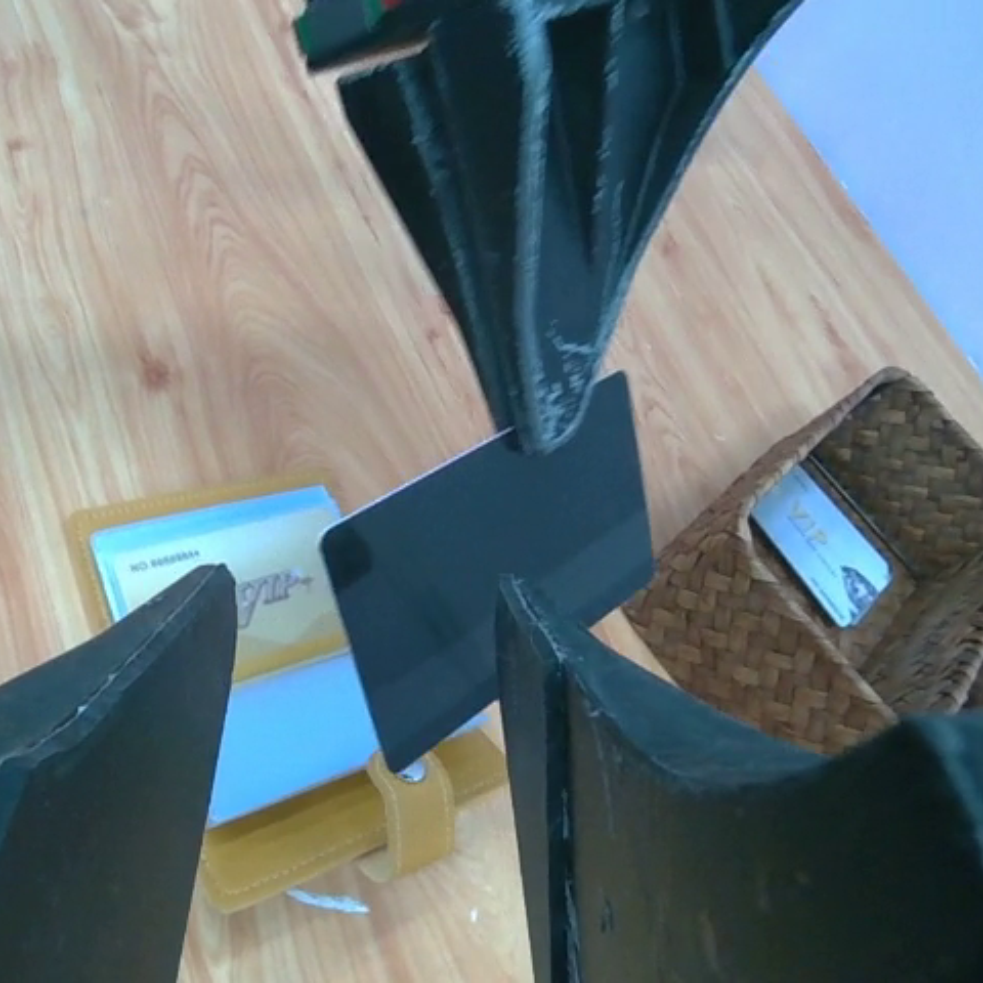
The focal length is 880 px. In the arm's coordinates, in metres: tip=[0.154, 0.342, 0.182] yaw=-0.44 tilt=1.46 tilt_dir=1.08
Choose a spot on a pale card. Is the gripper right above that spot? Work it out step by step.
Pale card: pixel (816, 543)
Where the gripper would land: (348, 608)
Offset right in the image ≈ 0.304 m
Offset up in the image ≈ 0.155 m
Image right, in the arm's axes = (cos(yaw), sin(yaw)) = (cos(-0.44), sin(-0.44)) = (0.905, -0.426)
Image up, in the arm's axes = (-sin(yaw), cos(yaw)) = (0.426, 0.905)
Move = offset right × image right + offset up × image up = 0.304 × (0.905, -0.426) + 0.155 × (0.426, 0.905) = (0.341, 0.011) m
Target = tip + move = (0.154, 0.342) + (0.341, 0.011) = (0.495, 0.353) m
Distance to move = √(0.341² + 0.011²) = 0.341 m
Lined up (within 0.02 m)? 0.341 ≥ 0.02, so no
